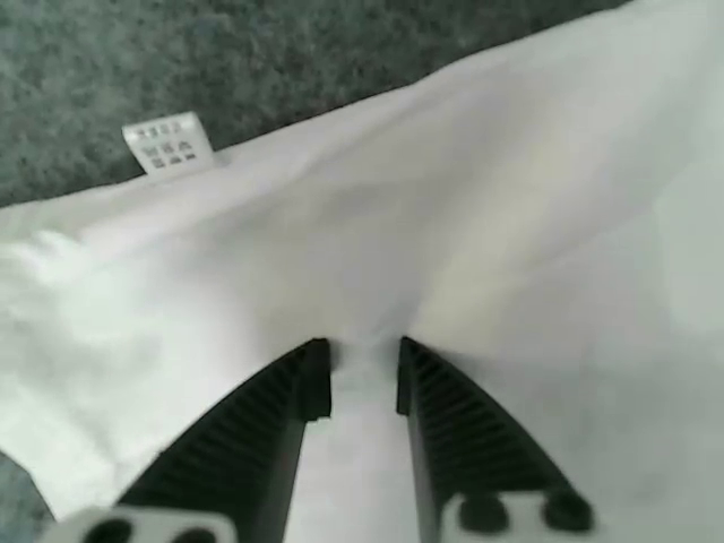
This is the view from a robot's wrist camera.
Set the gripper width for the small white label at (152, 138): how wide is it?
0.016 meters, roughly.

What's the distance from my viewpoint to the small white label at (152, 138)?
I'd say 0.108 meters.

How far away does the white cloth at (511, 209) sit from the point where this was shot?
I'd estimate 0.122 meters.

